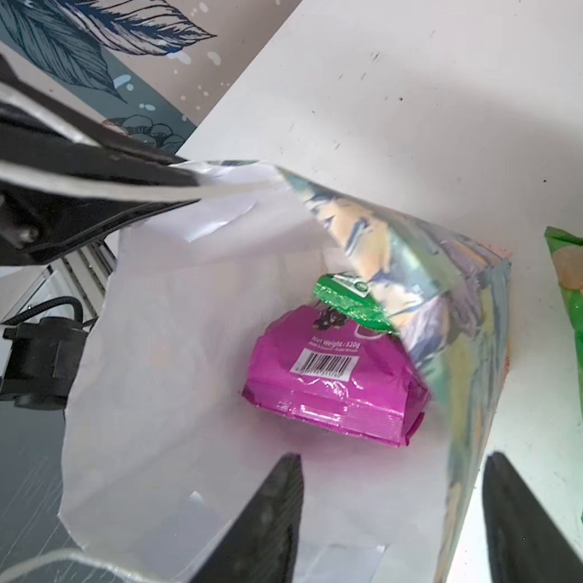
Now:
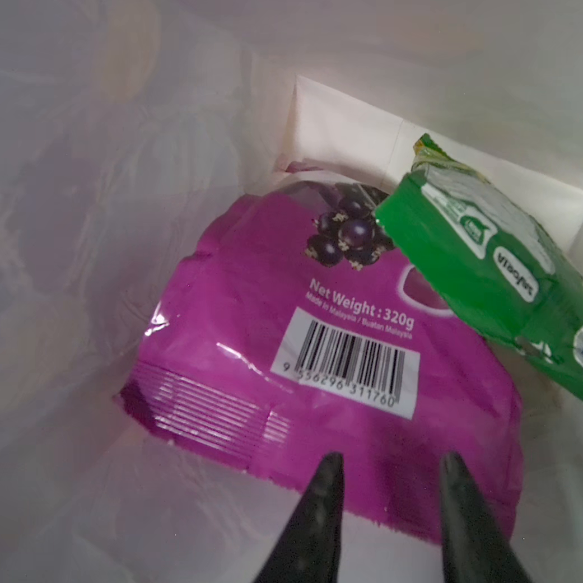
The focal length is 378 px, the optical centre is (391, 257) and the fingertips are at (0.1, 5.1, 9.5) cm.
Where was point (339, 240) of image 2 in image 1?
[330, 318]
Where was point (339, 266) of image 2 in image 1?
[328, 329]
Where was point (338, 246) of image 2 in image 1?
[330, 321]
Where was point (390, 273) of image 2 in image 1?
[351, 327]
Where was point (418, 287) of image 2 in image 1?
[363, 330]
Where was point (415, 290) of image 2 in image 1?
[362, 331]
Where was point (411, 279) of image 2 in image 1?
[360, 327]
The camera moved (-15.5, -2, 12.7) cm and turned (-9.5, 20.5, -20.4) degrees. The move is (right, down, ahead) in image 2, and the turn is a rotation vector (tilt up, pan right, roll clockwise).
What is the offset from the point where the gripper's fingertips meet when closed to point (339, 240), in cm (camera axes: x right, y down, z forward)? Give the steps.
Match in image 1: (330, 318)
Lens distortion: small
Corrected for the turn = (330, 318) rotated by (9.5, -20.5, 20.4) degrees = (171, 205)
Disparity in x = 171 − 339 = -168 px
Pixels from centre = 171 − 391 = -220 px
Depth = (focal length × move right − pixels from centre × move ahead) ÷ disparity = (378 × (-15.5) − (-220) × 12.7) ÷ (-168) = (-5859 − (-2794)) ÷ (-168) = -3065 ÷ (-168) = 18.2 cm
Right of the camera = (x − centre x) × depth ÷ focal length = (339 − 391) × 18.2 ÷ 378 = -2.5 cm
Down from the camera = (y − centre y) × depth ÷ focal length = (240 − 257) × 18.2 ÷ 378 = -0.8 cm
From the fingertips = (right, down, depth) − fingertips = (-2.5, -0.8, 18.2) − (0.1, 5.1, 9.5) = (-2.6, -5.9, 8.7) cm
Would the fingertips close on that exact spot? no
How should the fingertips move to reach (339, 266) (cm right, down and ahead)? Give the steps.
Match in image 1: (328, 329)
Lens distortion: small
Corrected for the turn = (328, 329) rotated by (9.5, -20.5, 20.4) degrees = (164, 216)
Disparity in x = 164 − 339 = -175 px
Pixels from centre = 164 − 391 = -227 px
Depth = (focal length × move right − pixels from centre × move ahead) ÷ disparity = (378 × (-15.5) − (-227) × 12.7) ÷ (-175) = (-5859 − (-2882.9)) ÷ (-175) = -2976.1 ÷ (-175) = 17.0 cm
Right of the camera = (x − centre x) × depth ÷ focal length = (339 − 391) × 17.0 ÷ 378 = -2.3 cm
Down from the camera = (y − centre y) × depth ÷ focal length = (266 − 257) × 17.0 ÷ 378 = 0.4 cm
From the fingertips = (right, down, depth) − fingertips = (-2.3, 0.4, 17.0) − (0.1, 5.1, 9.5) = (-2.4, -4.7, 7.5) cm
Would the fingertips close on that exact spot? no
